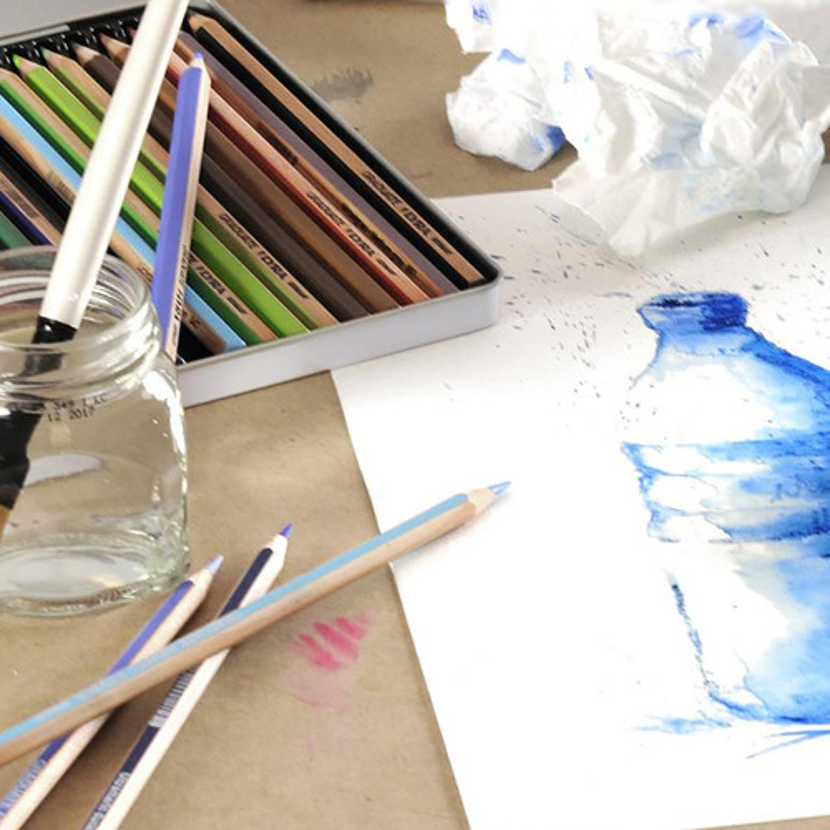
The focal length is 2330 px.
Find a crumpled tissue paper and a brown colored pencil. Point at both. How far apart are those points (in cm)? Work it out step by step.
Crumpled tissue paper: pixel (503, 113), depth ≈ 99.0 cm
Brown colored pencil: pixel (278, 205), depth ≈ 88.0 cm
Gap in the image plane ≈ 10.2 cm
Depth gap = 99.0 - 88.0 = 11.0 cm
Total distance = √(gap in the image plane² + depth gap²) = √(10.2² + 11.0²) = 15.0 cm
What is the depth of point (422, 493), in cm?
79.9
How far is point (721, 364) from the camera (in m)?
0.86
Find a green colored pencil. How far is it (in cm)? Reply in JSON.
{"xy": [153, 201], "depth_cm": 88.0}
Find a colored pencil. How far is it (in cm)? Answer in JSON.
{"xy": [181, 201], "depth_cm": 86.7}
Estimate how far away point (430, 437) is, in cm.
82.2
